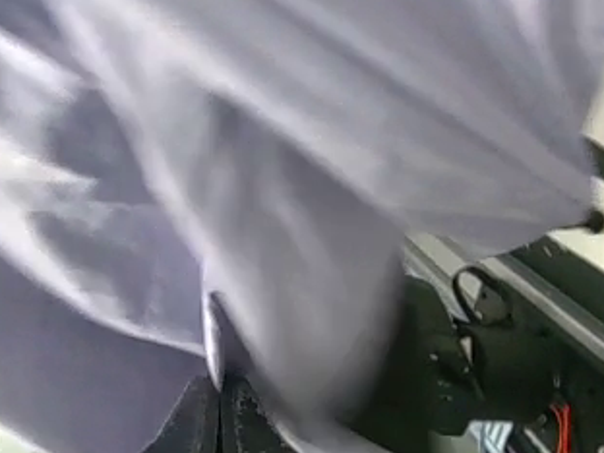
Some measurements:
- I'd like the distance from the camera to point column 163, row 452. Report lengths in millimeters. Leave out the unit.
= 98
- How much greater is the camera distance to point column 554, row 326 than to point column 271, row 316? Report lengths in millimeters. Leave out the unit.
= 383
- closest to cam between point column 457, row 407 and point column 510, row 328?
= point column 457, row 407
- Between point column 529, row 362 and point column 568, row 422, what's the distance? Report lengths in millimeters. Leave out the unit.
= 45
- What's the depth of point column 529, row 362 in this frame? Report lengths in millimeters. Leave out the unit.
= 498
- Distance of point column 568, row 422 from the lens? Report lengths in millimeters. Leave out the unit.
= 491
